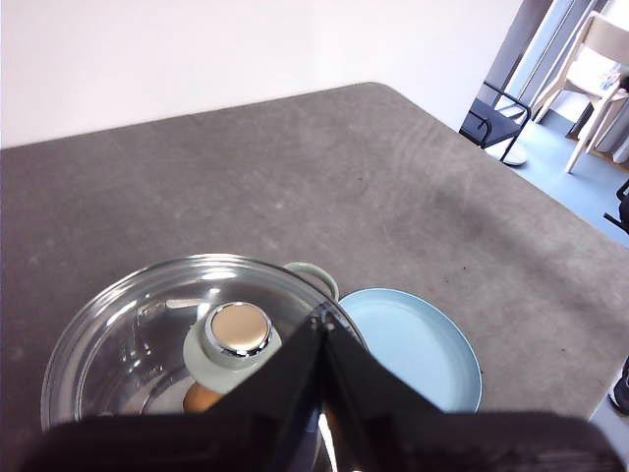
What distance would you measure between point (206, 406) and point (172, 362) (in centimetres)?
9.1

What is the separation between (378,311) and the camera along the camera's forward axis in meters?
0.61

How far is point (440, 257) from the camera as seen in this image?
73.2cm

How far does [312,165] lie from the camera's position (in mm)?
834

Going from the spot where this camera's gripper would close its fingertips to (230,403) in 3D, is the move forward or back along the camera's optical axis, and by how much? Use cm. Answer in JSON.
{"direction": "back", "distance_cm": 5.1}

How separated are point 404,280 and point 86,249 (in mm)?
437

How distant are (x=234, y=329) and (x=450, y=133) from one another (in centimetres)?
90.9

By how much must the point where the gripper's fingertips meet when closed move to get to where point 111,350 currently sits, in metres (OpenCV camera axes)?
(-0.171, 0.066, 0.232)

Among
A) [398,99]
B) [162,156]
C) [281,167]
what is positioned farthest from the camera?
[398,99]

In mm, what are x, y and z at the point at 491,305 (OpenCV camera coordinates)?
(258, 104, 679)

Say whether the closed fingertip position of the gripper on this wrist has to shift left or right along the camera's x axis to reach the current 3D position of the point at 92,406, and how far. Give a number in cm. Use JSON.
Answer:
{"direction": "left", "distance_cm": 17.1}

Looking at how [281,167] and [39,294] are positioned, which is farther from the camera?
[281,167]

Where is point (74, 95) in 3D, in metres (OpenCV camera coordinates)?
(-0.378, -0.215, 0.685)

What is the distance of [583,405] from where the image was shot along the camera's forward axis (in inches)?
22.97

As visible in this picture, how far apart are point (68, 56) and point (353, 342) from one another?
2.332 feet

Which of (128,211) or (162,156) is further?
(162,156)

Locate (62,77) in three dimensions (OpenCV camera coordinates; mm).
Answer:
(-380, -234, 656)

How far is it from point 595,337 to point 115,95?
0.84m

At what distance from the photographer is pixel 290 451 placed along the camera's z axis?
8.1 cm

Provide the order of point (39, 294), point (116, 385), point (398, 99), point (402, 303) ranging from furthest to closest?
point (398, 99) → point (402, 303) → point (39, 294) → point (116, 385)

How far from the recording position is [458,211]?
2.749ft

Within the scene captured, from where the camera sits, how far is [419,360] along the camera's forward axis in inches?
22.27

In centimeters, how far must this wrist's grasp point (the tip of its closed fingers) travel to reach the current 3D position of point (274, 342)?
21.6

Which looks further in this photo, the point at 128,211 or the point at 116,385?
the point at 128,211

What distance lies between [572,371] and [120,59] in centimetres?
80.9

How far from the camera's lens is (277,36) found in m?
0.88

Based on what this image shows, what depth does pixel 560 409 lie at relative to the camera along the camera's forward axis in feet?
1.87
